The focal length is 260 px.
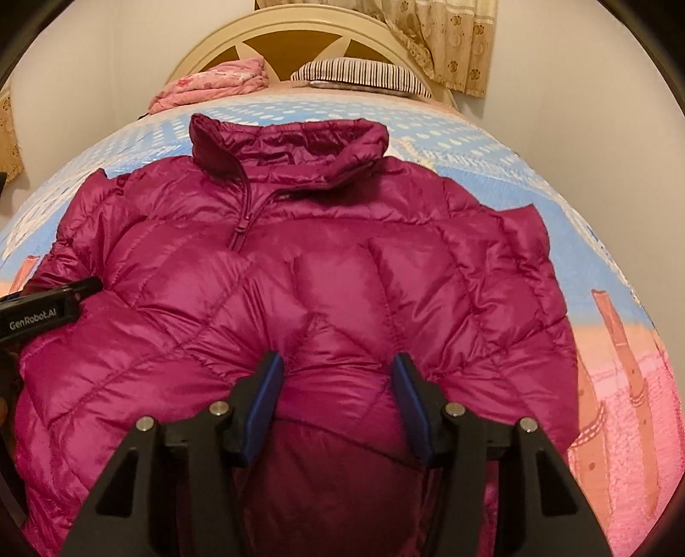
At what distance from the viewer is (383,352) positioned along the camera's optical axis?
0.113 meters

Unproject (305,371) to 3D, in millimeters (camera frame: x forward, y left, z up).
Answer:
(109, 12, -33)

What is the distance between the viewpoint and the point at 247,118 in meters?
0.463

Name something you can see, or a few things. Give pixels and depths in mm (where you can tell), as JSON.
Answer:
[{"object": "striped pillow", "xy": [359, 74], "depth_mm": 869}, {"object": "cream arched headboard", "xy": [299, 30]}, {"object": "folded pink quilt", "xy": [213, 86], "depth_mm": 801}, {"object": "magenta quilted puffer jacket", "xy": [342, 279], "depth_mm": 134}]

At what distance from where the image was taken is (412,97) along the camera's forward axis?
3.018 ft

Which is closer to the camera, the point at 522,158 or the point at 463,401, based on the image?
the point at 463,401

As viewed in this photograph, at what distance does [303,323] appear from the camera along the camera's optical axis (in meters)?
0.119

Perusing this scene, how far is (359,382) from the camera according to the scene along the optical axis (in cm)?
10.4

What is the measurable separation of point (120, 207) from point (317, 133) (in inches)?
8.32

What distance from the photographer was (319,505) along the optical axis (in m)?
0.070

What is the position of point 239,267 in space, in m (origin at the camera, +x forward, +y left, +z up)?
(0.138, 0.052, 0.014)

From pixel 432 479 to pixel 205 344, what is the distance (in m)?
0.113

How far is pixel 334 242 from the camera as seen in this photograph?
155 mm

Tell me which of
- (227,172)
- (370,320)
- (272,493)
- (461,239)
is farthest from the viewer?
(227,172)

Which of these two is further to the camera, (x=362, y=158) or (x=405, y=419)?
(x=362, y=158)

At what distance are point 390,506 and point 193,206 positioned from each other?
227 mm

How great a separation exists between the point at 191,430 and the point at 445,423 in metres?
0.075

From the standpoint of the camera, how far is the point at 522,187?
32.2 cm
